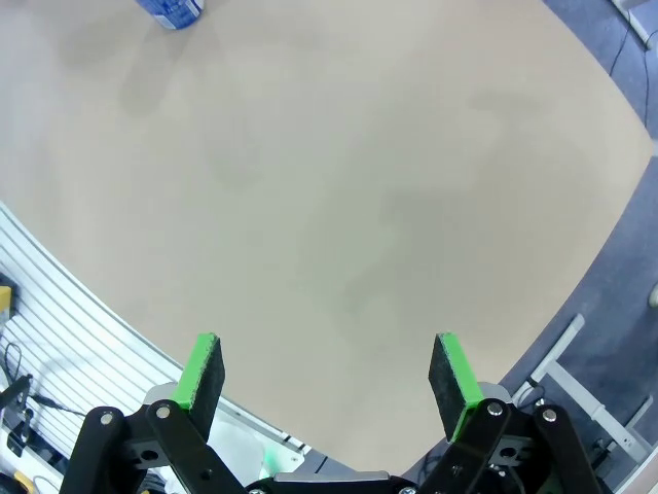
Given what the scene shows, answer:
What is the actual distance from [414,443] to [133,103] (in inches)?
20.65

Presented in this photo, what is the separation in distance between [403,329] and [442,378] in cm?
27.9

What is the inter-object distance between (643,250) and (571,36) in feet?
4.867

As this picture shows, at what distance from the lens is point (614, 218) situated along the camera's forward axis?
14.62 inches

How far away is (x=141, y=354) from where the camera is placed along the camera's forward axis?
533 mm

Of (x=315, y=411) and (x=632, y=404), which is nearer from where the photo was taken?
(x=315, y=411)

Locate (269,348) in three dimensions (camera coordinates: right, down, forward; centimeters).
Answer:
(-6.5, 10.3, 39.4)

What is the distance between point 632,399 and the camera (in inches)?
56.72

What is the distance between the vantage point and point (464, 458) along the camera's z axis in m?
0.073

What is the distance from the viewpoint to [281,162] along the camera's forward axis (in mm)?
355

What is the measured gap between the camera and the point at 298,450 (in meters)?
0.511

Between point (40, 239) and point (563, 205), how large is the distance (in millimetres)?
632

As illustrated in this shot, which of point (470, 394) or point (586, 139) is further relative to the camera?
point (586, 139)

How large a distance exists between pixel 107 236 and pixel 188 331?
0.470 feet

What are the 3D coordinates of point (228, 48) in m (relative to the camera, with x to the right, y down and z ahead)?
(-0.103, -0.209, 0.332)

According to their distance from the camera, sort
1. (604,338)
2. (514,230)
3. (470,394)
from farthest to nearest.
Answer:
(604,338) > (514,230) > (470,394)

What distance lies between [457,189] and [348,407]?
0.272 m

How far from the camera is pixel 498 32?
33.0 cm

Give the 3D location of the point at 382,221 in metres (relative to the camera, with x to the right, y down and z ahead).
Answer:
(0.053, -0.032, 0.368)

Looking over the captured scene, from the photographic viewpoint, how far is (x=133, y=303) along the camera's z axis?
1.259ft

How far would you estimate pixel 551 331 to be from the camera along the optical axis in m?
1.325

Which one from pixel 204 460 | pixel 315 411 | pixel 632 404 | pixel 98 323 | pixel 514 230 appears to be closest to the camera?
pixel 204 460

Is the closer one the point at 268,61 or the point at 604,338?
the point at 268,61
